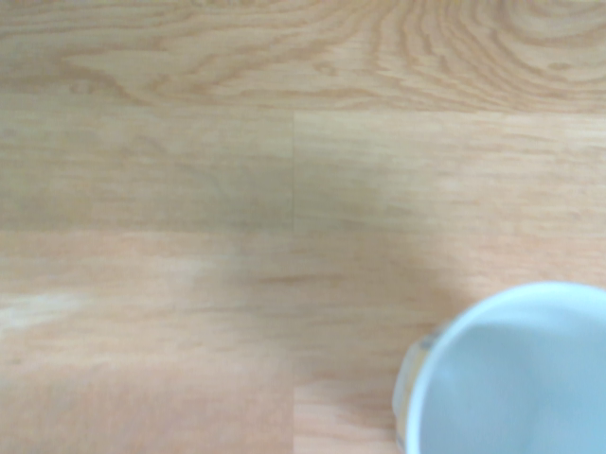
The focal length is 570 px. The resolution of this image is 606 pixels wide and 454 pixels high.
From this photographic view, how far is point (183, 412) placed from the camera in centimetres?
21.6

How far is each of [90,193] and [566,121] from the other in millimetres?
193

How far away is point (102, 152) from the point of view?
8.88 inches

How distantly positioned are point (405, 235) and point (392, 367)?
5.2cm

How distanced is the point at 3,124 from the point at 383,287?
0.161m

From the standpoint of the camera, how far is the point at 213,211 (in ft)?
0.738

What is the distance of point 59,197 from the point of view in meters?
0.223

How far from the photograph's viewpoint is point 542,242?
231mm

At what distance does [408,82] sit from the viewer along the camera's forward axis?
23.6 centimetres

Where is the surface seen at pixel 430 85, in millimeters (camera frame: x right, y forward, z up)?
(52, 236, 56)

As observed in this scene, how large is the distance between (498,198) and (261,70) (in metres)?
0.108

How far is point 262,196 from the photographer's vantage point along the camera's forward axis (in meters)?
0.227

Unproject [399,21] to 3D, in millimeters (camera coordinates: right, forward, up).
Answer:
(39, 238, 83)

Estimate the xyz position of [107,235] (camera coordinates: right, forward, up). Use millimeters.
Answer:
(-75, 222, -6)

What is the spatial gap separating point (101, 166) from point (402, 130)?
0.394ft

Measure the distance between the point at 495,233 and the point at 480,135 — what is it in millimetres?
40

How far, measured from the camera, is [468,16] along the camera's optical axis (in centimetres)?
24.0

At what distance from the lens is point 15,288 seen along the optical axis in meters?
0.218
